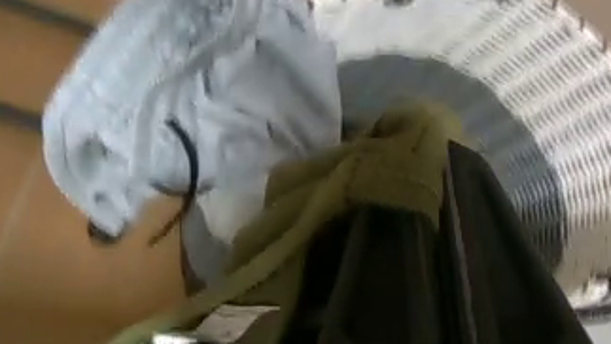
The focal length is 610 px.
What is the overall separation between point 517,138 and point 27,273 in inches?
22.75

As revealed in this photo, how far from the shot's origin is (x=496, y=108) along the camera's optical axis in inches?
28.28

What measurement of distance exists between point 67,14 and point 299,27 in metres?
0.518

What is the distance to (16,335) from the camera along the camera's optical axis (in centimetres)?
67.7

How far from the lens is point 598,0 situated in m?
0.844

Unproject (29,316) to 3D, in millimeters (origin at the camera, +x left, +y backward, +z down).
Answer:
(288, -688, 154)

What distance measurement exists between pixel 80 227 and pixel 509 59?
52.2cm

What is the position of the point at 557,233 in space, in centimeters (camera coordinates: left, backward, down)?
(-30.5, -71.2, 7.4)

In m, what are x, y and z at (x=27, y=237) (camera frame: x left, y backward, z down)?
(0.301, -0.717, 0.072)

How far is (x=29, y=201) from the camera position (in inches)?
28.79

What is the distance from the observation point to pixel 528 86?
0.678 metres

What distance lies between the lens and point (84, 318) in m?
0.710

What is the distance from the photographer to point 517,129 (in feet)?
2.385

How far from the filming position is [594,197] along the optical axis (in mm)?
681

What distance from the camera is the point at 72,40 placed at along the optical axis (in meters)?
0.827
